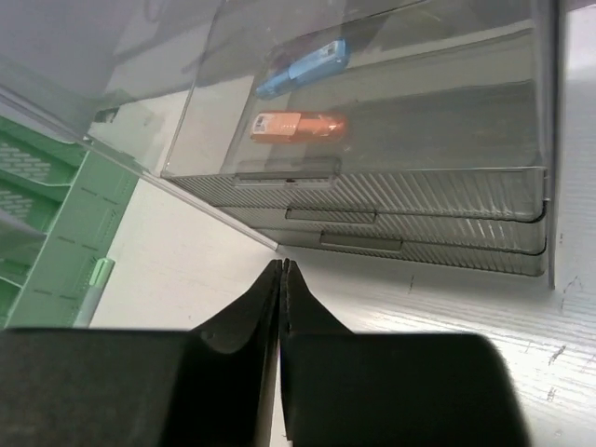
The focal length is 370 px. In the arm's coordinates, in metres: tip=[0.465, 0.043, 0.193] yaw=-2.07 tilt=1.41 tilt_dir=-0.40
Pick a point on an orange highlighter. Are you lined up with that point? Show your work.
Orange highlighter: pixel (289, 128)
Spot straight below the gripper: (411, 343)
Offset right in the picture ~ -0.035 m
Offset up in the picture ~ 0.139 m
Picture right, in the arm's axes = (cos(yaw), sin(yaw)) = (cos(-2.07), sin(-2.07)) = (-0.479, -0.878)
Picture up, in the arm's axes = (-sin(yaw), cos(yaw)) = (0.878, -0.479)
Move = offset right * picture right + offset up * picture up = -0.035 * (-0.479, -0.878) + 0.139 * (0.878, -0.479) = (0.139, -0.036) m
New position = tip + move = (0.465, 0.043) + (0.139, -0.036) = (0.604, 0.007) m
Length of the move = sqrt(0.139**2 + (-0.036)**2) = 0.144 m
Lined up (within 0.02 m)? 0.144 >= 0.02, so no
